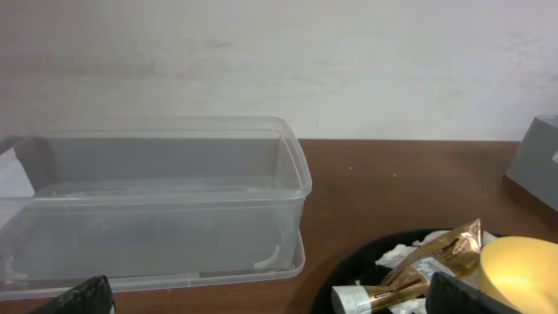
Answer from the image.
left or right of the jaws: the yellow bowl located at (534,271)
Right
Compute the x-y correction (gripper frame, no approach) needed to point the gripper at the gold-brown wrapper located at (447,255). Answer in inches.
Right: 6.5 inches / down: 4.9 inches
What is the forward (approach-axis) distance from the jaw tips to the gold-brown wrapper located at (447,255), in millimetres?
Approx. 167 millimetres
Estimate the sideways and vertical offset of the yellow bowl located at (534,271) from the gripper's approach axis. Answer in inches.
Right: 10.1 inches / down: 5.9 inches
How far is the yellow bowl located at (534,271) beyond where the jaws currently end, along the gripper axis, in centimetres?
Approx. 17.1 centimetres
